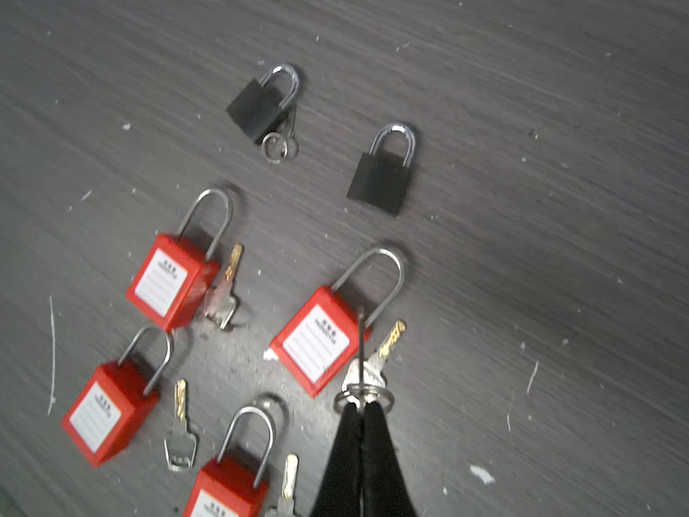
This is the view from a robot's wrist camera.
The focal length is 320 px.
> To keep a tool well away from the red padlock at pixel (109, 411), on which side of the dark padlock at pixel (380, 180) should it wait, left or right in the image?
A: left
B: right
B
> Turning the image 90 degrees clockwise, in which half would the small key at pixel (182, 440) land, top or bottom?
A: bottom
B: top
B
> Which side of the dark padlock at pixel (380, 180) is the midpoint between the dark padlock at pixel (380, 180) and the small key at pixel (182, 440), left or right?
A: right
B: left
B
